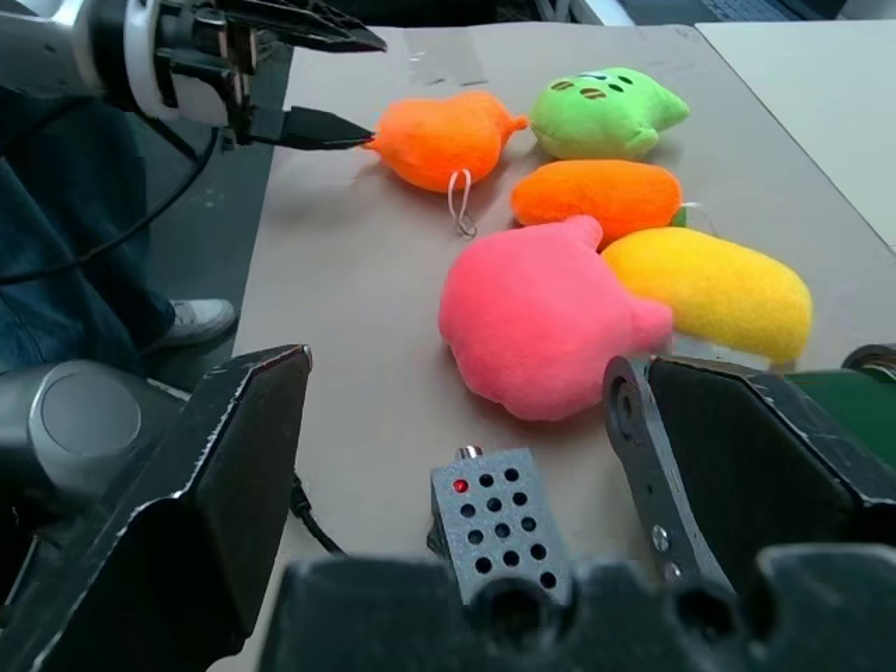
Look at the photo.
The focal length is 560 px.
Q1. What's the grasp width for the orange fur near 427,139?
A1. 7.4 cm

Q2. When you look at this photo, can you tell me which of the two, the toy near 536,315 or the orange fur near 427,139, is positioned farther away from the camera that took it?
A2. the orange fur

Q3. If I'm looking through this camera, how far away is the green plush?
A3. 35.2 cm

